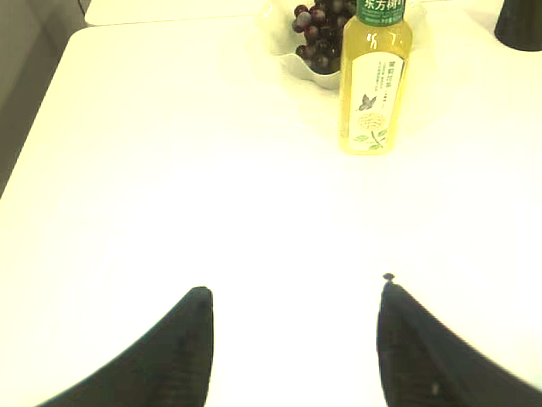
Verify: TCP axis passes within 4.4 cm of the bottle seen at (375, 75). no
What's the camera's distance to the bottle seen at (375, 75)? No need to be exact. 40 cm
